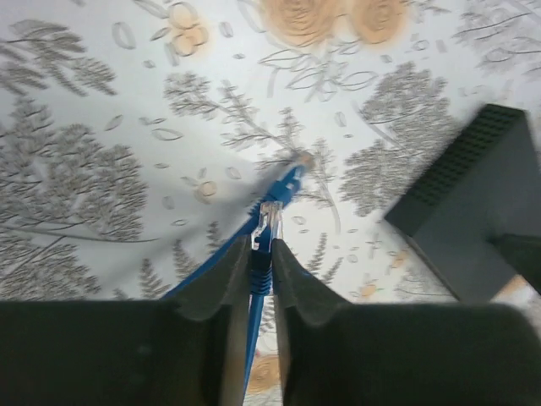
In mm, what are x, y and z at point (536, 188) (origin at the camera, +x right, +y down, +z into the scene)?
(192, -13, 230)

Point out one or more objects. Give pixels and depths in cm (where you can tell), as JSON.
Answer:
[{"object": "plug", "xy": [270, 218], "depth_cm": 14.7}, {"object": "blue cable", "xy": [255, 296]}]

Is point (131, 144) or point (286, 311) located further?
point (131, 144)

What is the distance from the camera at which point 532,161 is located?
214mm

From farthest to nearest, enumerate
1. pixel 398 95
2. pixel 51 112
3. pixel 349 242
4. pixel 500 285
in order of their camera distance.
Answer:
pixel 500 285 → pixel 349 242 → pixel 398 95 → pixel 51 112

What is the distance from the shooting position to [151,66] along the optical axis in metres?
0.13

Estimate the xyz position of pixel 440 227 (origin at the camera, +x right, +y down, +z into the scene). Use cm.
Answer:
(11.0, 1.3, 20.5)

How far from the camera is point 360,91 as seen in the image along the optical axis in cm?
16.8

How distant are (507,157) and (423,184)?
2.04 inches

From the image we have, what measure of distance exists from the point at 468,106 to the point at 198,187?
17.4 cm

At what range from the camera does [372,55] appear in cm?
16.1

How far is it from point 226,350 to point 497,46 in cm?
22.7

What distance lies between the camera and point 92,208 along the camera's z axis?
140 mm

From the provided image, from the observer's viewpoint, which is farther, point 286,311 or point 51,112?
point 51,112

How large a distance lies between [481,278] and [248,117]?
0.23 metres

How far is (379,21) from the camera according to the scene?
155mm

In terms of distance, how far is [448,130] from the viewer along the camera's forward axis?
0.21 meters

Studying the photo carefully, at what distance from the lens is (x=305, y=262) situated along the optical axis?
0.21m
